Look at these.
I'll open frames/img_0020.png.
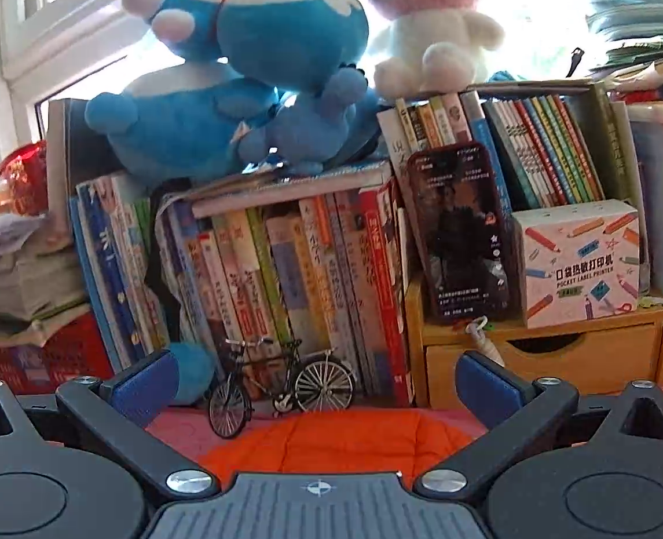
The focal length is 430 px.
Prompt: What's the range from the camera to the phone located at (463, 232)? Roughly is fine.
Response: It's roughly 0.37 m from the lens.

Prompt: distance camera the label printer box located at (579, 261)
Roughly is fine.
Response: The depth is 0.32 m.

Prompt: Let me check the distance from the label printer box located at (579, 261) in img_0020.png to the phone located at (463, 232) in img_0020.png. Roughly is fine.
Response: approx 0.11 m

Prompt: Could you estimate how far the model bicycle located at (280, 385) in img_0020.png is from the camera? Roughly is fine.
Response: About 0.44 m.

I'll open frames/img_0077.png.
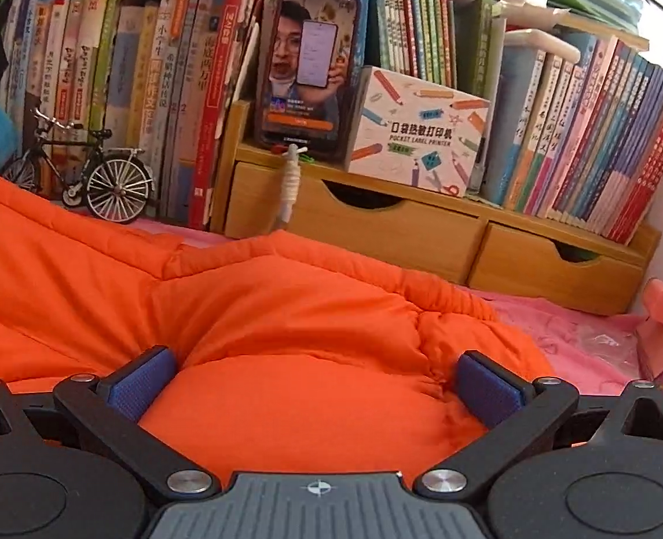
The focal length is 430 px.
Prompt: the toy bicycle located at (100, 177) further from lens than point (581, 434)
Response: yes

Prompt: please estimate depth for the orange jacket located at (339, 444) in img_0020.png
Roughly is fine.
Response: Its depth is about 0.33 m.

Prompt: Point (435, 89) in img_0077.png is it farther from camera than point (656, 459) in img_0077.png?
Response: yes

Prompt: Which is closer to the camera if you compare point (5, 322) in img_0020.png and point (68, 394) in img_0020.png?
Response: That would be point (68, 394) in img_0020.png.

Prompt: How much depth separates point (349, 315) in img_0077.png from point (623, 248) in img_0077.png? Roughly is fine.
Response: 0.29 m, approximately.

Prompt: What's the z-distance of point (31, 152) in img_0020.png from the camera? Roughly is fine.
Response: The depth is 0.42 m.

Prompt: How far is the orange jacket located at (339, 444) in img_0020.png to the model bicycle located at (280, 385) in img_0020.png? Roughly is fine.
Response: roughly 0.12 m

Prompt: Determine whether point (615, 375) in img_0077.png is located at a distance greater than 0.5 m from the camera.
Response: no

